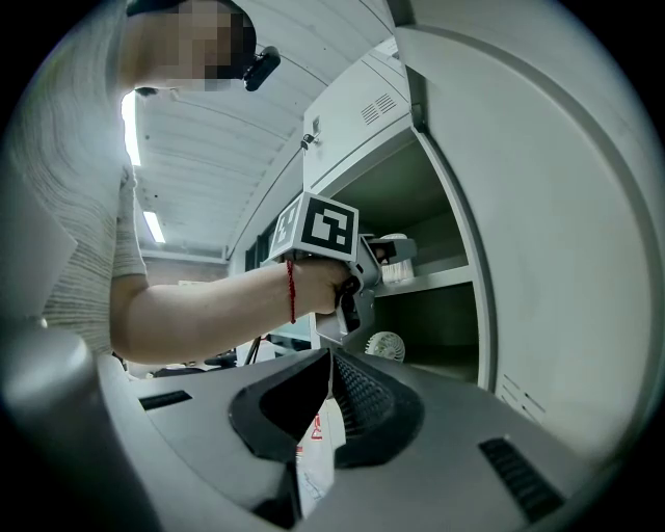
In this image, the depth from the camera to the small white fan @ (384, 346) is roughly 8.5 inches.
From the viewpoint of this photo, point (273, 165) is 67.1 inches away.
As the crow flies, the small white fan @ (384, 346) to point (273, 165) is 87.0 inches.
